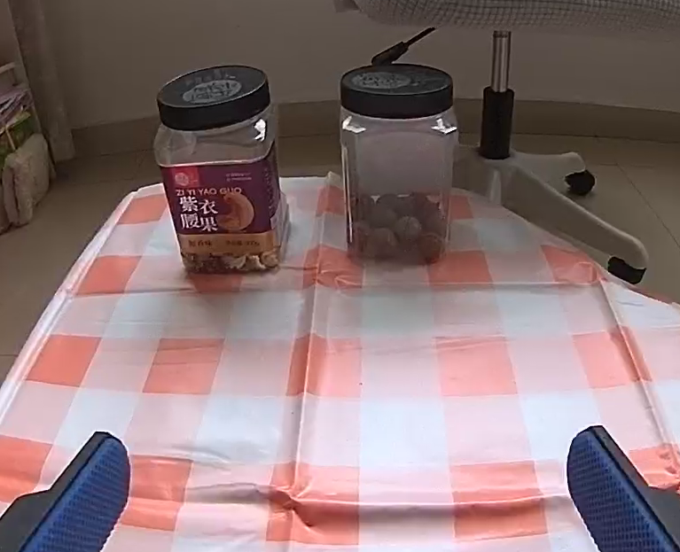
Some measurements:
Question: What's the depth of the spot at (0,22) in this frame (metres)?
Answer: 1.032 metres from the camera.

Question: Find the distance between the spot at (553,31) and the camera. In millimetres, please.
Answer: Maybe 492 millimetres.

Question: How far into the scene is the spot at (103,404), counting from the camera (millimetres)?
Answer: Somewhere near 375 millimetres.

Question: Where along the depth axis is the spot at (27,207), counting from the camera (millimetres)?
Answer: Roughly 1121 millimetres.

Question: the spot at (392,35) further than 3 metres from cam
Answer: No

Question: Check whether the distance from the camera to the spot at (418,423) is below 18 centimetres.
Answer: No

